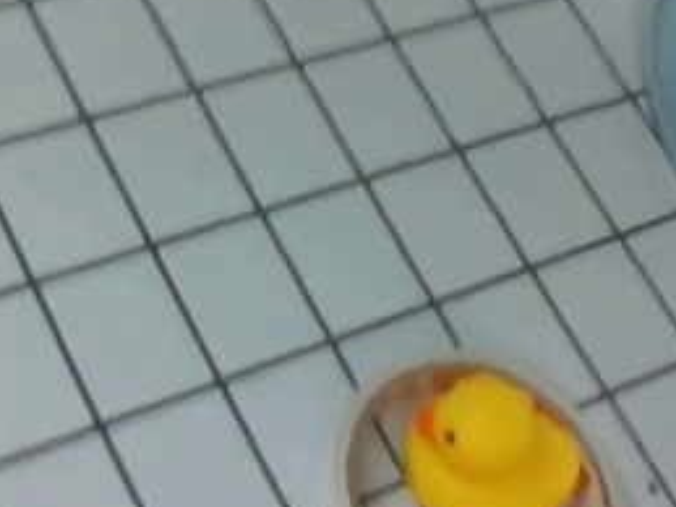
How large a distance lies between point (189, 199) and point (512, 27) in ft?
0.465

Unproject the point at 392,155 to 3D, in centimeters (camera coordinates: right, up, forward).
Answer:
(1.7, 3.1, 49.6)

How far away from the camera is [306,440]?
0.439 m

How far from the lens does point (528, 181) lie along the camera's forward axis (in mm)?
510

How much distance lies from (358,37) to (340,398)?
0.129 m

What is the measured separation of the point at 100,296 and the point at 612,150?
18.6 cm

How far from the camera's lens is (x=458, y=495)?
42.7cm

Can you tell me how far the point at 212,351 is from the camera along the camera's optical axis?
44.2 cm

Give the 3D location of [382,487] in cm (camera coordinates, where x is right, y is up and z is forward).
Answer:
(1.2, -6.5, 43.8)

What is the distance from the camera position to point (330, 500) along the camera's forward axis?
430mm

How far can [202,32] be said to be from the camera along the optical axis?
492 mm

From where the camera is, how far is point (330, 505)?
0.430 m

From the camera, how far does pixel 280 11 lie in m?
0.508

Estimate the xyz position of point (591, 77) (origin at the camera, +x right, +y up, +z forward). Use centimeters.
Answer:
(8.5, 6.0, 54.0)

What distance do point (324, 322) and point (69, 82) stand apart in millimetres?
106

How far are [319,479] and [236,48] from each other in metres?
0.143

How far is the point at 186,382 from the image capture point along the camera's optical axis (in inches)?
17.11

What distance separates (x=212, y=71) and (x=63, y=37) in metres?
0.047
